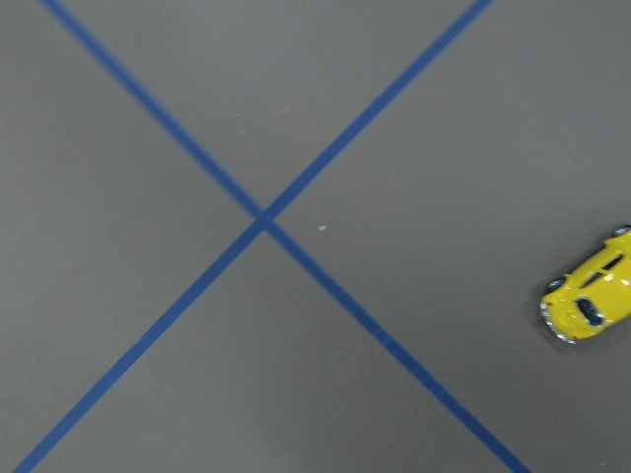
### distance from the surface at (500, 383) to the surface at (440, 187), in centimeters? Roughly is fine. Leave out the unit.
17

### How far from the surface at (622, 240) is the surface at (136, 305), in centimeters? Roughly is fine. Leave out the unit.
38

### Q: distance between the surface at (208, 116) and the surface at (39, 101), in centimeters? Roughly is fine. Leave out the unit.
13

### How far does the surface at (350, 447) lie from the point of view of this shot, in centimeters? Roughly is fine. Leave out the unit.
37

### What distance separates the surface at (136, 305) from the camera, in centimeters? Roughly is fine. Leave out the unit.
36

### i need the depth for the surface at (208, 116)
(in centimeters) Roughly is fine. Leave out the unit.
36

